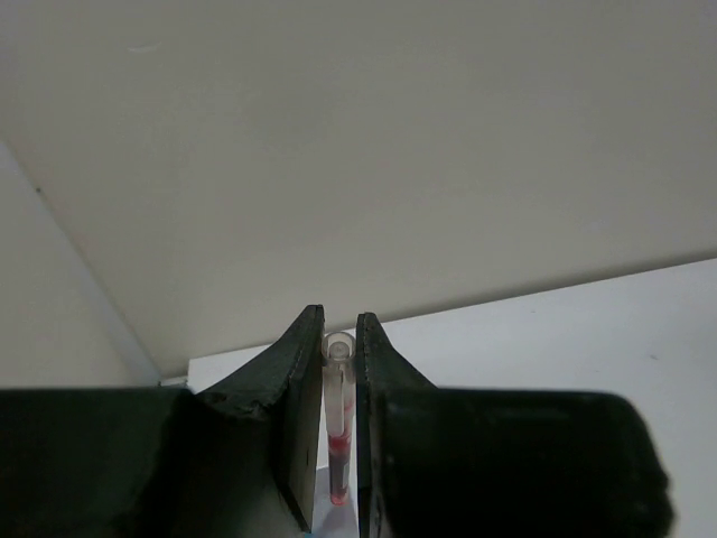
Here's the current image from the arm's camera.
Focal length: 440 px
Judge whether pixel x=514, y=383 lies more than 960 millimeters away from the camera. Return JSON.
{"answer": false}
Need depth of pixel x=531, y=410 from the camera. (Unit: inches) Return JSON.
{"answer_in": 1.3}
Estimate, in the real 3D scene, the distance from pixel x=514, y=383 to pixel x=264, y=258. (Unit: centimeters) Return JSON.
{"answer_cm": 32.7}
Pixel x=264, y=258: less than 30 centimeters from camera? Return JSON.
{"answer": false}
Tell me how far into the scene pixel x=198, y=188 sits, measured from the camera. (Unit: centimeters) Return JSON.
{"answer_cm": 42.7}
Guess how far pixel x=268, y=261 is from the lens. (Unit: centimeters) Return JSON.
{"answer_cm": 50.1}
